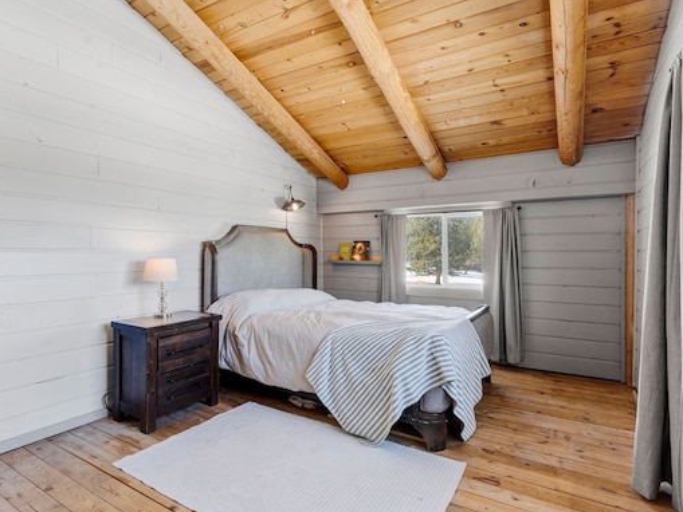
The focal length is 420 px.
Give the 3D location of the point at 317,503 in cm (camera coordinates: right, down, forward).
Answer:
(-12, 119, 203)

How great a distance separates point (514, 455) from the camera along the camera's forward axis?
257cm

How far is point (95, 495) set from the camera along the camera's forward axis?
80.0 inches

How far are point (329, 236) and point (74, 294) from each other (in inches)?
134

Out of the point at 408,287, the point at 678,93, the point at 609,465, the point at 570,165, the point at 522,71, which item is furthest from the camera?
the point at 408,287

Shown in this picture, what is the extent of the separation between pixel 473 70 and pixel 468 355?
7.31 ft

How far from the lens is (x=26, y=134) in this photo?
2.53 metres

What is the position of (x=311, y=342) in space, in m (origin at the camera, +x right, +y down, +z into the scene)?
(-0.22, 0.62, 3.00)

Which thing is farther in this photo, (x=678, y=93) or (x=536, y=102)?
(x=536, y=102)

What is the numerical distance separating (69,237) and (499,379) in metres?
3.87

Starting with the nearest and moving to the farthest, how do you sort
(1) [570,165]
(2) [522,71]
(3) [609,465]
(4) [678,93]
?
(4) [678,93] < (3) [609,465] < (2) [522,71] < (1) [570,165]

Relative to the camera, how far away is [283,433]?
2.77 m

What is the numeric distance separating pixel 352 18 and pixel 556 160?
8.41 feet

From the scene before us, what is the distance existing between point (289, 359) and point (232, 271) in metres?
1.37

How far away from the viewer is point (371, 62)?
3162 mm

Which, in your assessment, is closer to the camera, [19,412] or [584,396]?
[19,412]

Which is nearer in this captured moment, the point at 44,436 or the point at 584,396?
the point at 44,436

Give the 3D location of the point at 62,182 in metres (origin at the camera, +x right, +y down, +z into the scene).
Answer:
(-1.91, -0.50, 2.73)

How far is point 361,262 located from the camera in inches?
209

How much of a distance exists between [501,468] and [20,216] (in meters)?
3.25

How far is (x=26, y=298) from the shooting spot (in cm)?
253

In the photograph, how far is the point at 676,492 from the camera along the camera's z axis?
78.4 inches

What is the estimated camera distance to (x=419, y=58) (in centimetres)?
334
